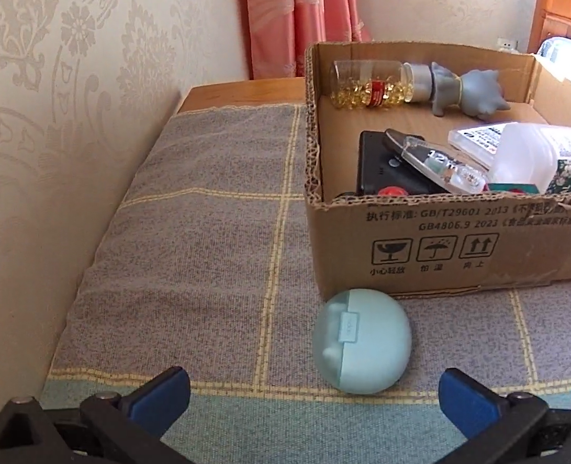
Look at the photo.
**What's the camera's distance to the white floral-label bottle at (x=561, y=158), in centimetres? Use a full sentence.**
The camera is separated from the white floral-label bottle at (x=561, y=158) by 18.9 cm.

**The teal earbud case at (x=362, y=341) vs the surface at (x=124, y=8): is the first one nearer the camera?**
Yes

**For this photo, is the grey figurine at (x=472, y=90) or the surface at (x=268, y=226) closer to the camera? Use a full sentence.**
The grey figurine at (x=472, y=90) and the surface at (x=268, y=226) differ in depth, and the closer of them is the surface at (x=268, y=226).

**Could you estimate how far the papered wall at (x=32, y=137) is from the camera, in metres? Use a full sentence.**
Measured from the camera, the papered wall at (x=32, y=137) is 0.209 m away.

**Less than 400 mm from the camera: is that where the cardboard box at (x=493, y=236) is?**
Yes

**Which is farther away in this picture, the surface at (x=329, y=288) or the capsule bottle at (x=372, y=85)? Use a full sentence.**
Measured from the camera, the farther of the surface at (x=329, y=288) and the capsule bottle at (x=372, y=85) is the capsule bottle at (x=372, y=85).

